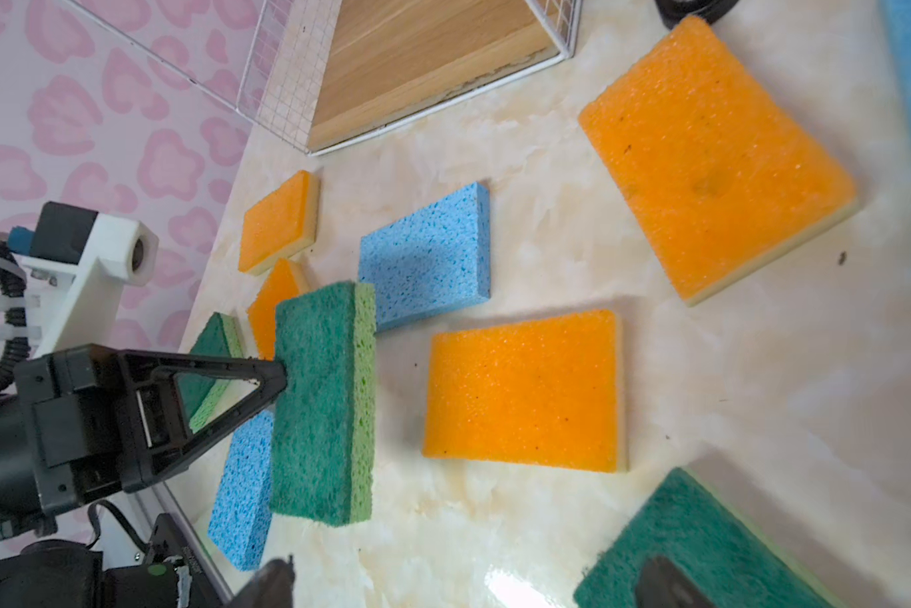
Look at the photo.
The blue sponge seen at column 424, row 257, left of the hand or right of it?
left
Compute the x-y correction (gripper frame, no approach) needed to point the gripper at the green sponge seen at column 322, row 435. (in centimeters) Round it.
left: 7cm; down: 6cm
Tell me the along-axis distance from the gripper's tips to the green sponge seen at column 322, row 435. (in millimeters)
123mm
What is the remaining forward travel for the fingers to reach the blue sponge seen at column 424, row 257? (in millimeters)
235mm
